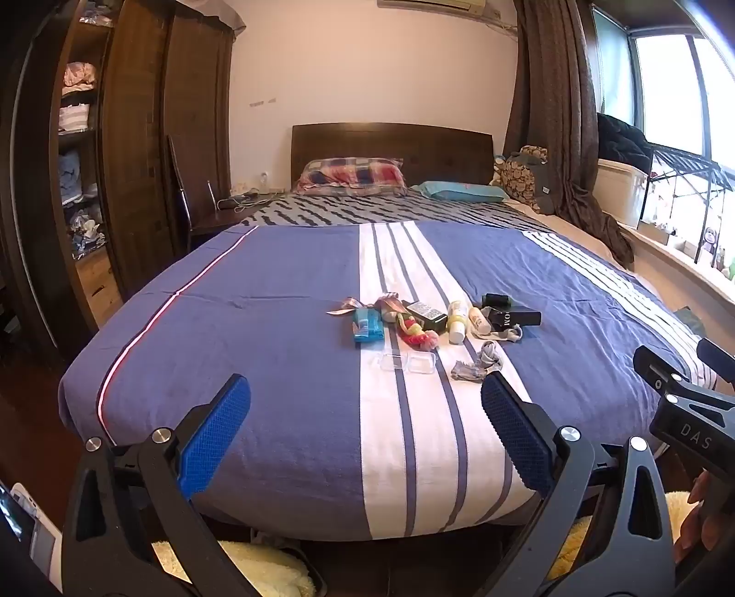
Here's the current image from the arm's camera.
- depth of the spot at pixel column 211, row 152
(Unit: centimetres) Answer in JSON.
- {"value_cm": 162.8}
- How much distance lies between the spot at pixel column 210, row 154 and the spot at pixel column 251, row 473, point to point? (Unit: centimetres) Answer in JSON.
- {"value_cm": 210.3}
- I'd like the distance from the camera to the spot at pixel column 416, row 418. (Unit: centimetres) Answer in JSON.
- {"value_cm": 27.8}
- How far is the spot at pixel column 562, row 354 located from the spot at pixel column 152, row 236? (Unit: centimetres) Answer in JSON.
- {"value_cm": 174.8}
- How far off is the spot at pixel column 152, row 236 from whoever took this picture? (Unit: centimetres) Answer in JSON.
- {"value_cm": 119.1}
